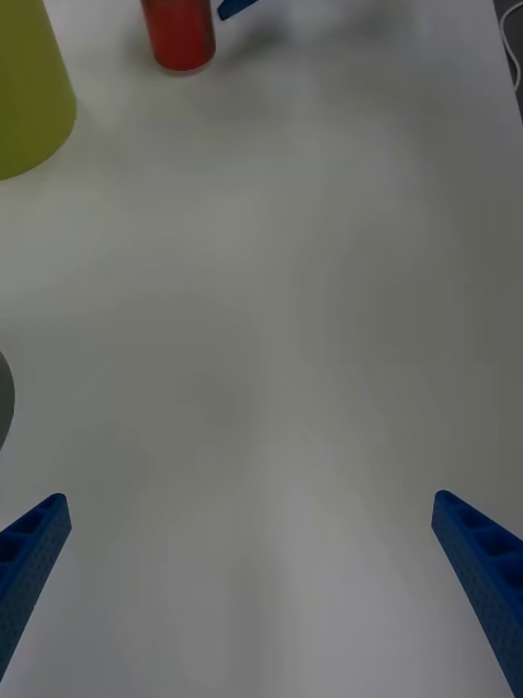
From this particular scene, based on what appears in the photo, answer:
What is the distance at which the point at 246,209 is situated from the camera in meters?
0.428

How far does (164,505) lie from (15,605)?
21.3cm

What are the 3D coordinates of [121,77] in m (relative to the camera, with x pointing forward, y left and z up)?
(0.508, 0.142, 0.275)

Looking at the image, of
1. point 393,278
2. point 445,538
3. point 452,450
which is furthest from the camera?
point 393,278

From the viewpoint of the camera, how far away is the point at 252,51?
1.673 ft

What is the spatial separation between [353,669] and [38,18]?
50.6 cm

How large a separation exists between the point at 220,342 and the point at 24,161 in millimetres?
261

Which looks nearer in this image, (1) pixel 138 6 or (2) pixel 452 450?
(2) pixel 452 450

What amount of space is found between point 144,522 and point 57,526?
0.599ft

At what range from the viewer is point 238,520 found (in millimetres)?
330

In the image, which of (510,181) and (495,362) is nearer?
(495,362)

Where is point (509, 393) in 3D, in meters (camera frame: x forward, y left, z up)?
(0.352, -0.176, -0.032)

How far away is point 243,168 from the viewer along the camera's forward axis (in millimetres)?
446

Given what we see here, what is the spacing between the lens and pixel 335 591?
12.15 inches

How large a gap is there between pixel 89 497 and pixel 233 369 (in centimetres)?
13.6

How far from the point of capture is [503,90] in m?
0.469

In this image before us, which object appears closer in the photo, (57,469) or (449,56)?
(57,469)

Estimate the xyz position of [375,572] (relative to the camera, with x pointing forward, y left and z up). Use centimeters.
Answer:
(31.2, -7.3, -14.2)

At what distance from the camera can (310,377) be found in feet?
1.200

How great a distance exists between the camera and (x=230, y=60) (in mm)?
506

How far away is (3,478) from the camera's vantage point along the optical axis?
0.351 m

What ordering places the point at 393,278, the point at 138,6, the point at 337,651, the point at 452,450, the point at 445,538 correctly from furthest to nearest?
1. the point at 138,6
2. the point at 393,278
3. the point at 452,450
4. the point at 337,651
5. the point at 445,538

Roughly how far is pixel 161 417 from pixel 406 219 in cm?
25.4
